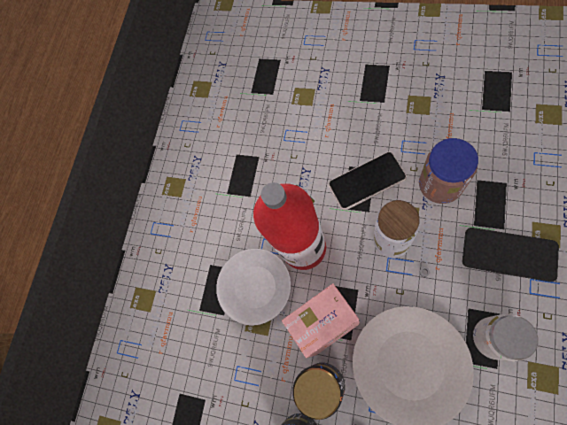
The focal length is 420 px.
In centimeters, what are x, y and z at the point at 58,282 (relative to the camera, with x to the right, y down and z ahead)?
(-38.3, 11.8, 71.0)

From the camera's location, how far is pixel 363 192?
818 millimetres

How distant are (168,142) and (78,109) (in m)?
1.20

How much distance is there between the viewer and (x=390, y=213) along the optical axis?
2.153 ft

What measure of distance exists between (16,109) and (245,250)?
1726 mm

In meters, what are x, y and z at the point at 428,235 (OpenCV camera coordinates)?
(0.270, 0.044, 0.780)

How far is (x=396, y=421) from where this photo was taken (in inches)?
26.86

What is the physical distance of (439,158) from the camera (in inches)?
27.44

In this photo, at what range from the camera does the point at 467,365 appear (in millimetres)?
689

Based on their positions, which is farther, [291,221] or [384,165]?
[384,165]

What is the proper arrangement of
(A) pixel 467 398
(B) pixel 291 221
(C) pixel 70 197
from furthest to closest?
(C) pixel 70 197 → (A) pixel 467 398 → (B) pixel 291 221

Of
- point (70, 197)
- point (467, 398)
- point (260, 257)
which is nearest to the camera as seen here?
point (467, 398)

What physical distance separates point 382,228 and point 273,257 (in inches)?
9.26

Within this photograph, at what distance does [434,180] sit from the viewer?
70.9 cm

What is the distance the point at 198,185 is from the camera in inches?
35.19

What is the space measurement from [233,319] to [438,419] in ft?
1.25

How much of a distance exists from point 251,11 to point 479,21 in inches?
20.31

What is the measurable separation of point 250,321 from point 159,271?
0.733 feet

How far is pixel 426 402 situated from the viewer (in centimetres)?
69.4

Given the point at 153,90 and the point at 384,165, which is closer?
the point at 384,165

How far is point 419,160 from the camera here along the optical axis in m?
0.83

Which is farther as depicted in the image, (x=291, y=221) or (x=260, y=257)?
(x=260, y=257)

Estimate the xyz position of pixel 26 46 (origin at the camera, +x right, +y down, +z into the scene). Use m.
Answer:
(-1.267, -0.818, 2.060)
